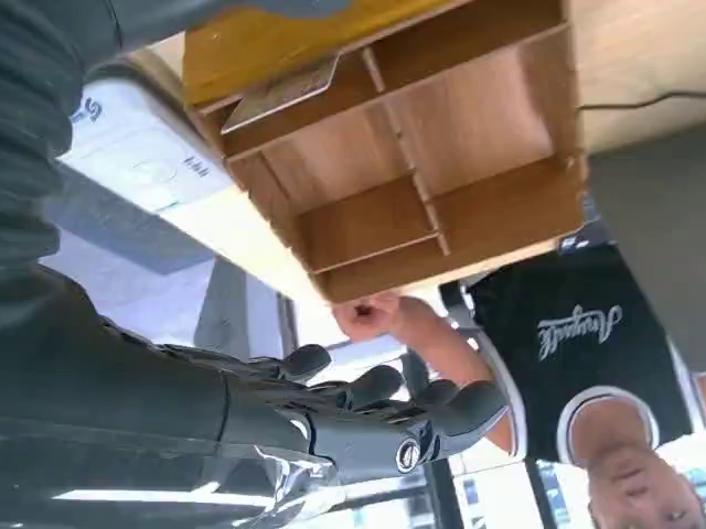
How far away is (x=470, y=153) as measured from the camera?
336 mm

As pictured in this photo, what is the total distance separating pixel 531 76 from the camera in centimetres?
29.4

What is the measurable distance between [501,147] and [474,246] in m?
0.073

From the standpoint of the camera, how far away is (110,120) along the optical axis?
30.7 centimetres

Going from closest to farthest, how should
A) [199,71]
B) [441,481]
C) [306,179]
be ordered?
[199,71], [306,179], [441,481]

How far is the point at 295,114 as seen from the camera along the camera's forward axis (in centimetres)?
26.8

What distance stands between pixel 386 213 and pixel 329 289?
0.237 feet

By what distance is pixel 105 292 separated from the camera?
2310 millimetres

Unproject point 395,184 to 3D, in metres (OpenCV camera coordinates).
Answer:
(0.031, -0.058, 0.347)

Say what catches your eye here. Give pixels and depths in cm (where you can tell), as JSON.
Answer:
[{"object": "wooden divided tray", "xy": [444, 120], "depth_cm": 31.7}, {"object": "thin tan card", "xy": [282, 94]}, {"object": "white card reader", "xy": [134, 150], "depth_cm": 33.2}]

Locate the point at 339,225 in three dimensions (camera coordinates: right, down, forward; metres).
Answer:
(-0.010, -0.029, 0.351)

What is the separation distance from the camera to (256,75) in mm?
251

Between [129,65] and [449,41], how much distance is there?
19.7 centimetres

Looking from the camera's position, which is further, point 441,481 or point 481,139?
point 441,481

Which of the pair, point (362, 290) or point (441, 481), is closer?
point (362, 290)

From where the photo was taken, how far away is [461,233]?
341mm

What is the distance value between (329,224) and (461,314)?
851 millimetres

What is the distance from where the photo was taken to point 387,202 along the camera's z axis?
0.344 m
